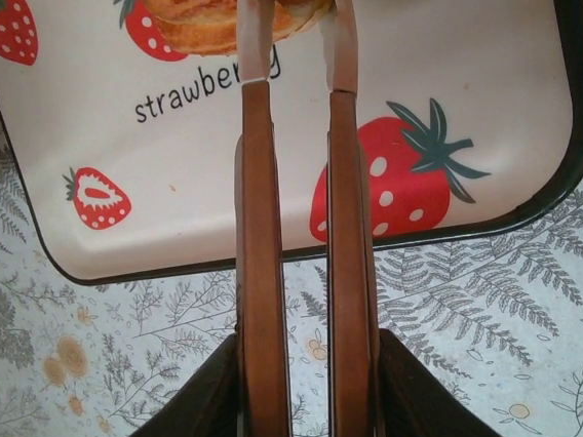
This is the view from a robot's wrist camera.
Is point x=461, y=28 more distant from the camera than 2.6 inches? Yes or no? Yes.
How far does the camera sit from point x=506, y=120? 6.4 inches.
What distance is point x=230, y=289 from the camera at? 10.1 inches.
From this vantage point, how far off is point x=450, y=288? 7.6 inches.
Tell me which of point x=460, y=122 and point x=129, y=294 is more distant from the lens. Point x=129, y=294.
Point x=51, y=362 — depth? 15.0 inches.
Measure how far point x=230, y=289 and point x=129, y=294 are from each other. 3.8 inches.
